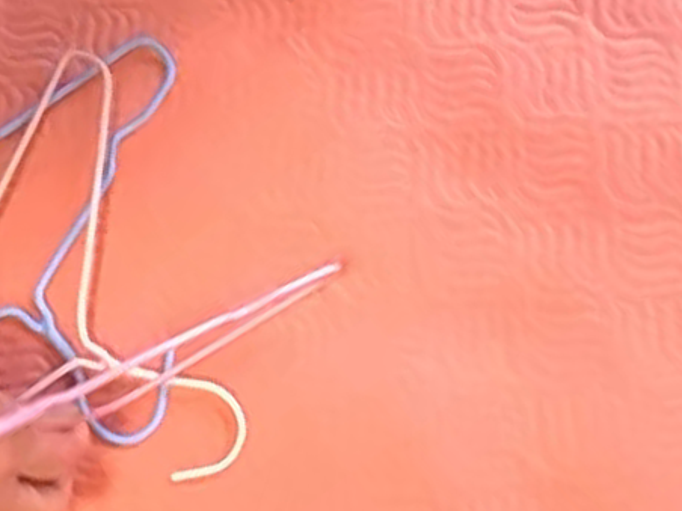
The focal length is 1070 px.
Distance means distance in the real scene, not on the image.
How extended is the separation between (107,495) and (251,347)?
4.08 inches

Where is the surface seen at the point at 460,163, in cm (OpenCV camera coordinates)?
(6.4, -5.0, 59.2)

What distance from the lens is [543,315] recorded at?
58.1cm

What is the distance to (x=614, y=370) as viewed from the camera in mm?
577

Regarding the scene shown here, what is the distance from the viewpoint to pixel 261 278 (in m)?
0.571

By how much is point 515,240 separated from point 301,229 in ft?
0.374

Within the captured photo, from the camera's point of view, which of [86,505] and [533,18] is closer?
[86,505]

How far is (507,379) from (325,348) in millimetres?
95

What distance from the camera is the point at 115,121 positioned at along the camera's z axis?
573mm

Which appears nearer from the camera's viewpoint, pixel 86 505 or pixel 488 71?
pixel 86 505

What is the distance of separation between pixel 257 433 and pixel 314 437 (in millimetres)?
29

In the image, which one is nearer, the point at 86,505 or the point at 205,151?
the point at 86,505

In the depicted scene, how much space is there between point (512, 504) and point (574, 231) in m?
0.147

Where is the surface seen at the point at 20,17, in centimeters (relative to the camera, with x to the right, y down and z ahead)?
(-18.5, -13.8, 59.7)

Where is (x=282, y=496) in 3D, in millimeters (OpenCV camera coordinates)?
(-30, 120, 540)

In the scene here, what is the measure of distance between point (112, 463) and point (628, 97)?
0.338m

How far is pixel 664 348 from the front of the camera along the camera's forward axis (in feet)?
1.898

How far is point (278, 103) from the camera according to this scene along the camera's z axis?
594mm

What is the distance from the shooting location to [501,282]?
1.909ft

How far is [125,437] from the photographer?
53.7 cm

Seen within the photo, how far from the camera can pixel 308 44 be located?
1.983 feet
